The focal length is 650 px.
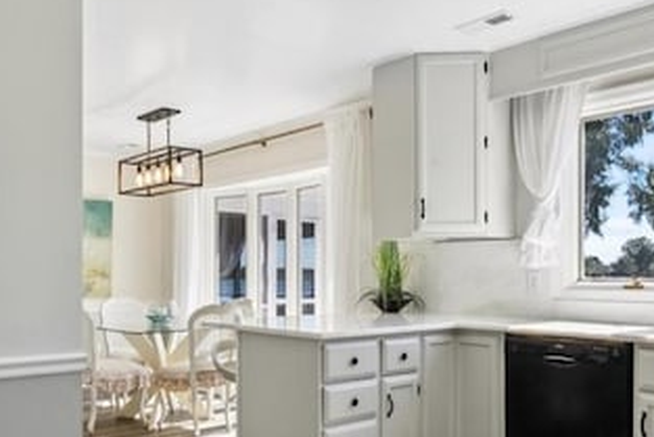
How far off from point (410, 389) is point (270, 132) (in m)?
3.21

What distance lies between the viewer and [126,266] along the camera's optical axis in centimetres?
687

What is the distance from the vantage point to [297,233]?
236 inches

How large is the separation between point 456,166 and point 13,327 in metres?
2.61

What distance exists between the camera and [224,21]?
3481mm

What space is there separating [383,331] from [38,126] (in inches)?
70.7

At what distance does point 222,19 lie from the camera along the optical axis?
3.45m

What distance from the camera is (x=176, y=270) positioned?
22.8 feet

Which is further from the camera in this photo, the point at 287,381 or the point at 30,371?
the point at 287,381

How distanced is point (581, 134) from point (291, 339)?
6.91 feet

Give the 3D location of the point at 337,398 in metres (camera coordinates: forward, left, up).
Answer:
(2.97, -0.05, -0.84)

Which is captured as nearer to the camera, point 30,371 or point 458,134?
point 30,371

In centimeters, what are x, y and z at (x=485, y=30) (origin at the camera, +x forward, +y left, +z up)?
(362, -83, 98)

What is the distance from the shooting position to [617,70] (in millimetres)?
3391

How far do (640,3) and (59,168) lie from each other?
2.75 metres

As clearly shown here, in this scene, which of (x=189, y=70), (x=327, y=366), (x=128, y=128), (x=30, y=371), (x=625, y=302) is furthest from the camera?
(x=128, y=128)

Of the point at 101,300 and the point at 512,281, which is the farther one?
the point at 101,300

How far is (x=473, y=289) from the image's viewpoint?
163 inches

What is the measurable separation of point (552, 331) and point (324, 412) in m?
1.17

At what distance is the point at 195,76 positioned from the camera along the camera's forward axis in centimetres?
437

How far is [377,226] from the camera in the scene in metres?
4.14

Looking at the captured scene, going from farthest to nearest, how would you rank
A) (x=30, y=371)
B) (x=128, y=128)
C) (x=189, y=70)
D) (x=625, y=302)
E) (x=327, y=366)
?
(x=128, y=128)
(x=189, y=70)
(x=625, y=302)
(x=327, y=366)
(x=30, y=371)

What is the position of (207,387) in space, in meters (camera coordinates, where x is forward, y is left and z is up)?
(4.92, 0.93, -1.32)
